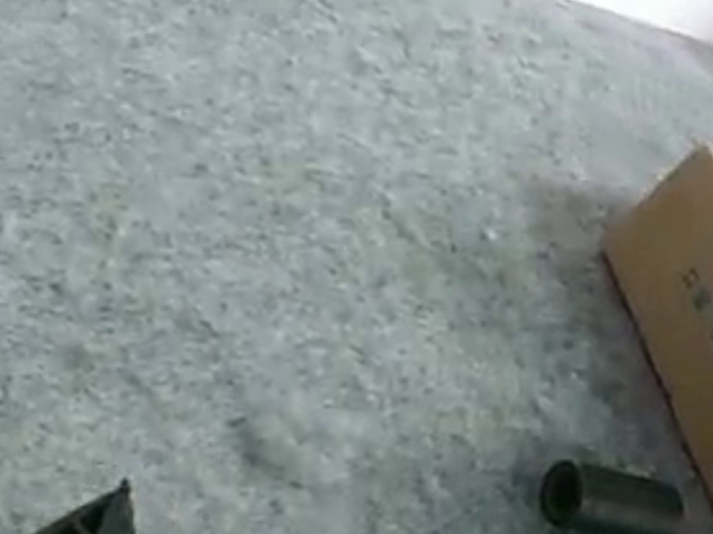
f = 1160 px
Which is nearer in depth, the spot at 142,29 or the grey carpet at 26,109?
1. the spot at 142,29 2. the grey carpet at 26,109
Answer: 2.
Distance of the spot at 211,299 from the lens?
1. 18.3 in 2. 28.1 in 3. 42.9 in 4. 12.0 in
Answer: 4.
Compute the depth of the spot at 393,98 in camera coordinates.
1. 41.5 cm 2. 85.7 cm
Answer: 1.
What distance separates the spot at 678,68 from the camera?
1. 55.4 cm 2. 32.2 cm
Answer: 1.
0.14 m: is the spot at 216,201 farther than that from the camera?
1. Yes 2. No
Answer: 1.
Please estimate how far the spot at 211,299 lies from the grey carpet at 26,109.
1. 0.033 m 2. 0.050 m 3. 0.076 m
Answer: 3.
